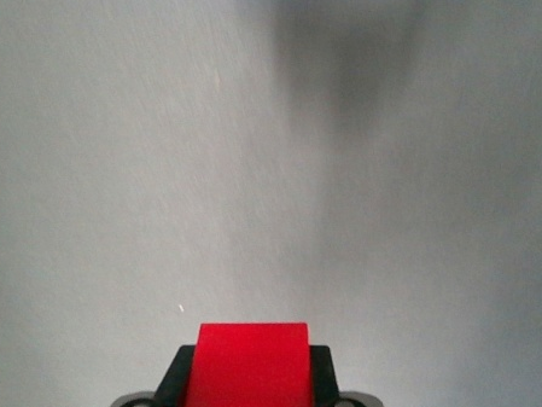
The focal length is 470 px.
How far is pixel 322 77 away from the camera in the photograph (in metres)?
0.198

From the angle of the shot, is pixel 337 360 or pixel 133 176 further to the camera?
pixel 337 360

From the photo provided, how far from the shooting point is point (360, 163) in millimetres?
222

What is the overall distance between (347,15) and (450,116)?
0.065m

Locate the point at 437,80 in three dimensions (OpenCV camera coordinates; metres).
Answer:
(0.070, -0.052, 0.196)

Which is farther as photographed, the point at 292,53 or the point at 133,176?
the point at 133,176

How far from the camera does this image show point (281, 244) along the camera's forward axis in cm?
25.6

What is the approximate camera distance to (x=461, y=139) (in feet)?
0.693

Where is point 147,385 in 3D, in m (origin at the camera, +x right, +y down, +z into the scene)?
(-0.093, 0.138, 0.351)

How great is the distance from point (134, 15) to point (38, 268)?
169 millimetres

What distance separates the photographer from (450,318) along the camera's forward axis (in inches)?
11.22

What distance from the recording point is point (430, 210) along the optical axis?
236 mm

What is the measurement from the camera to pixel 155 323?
30.4 cm

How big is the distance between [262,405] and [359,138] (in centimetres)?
12.8

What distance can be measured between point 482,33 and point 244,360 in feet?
0.499

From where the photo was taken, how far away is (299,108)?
207 millimetres
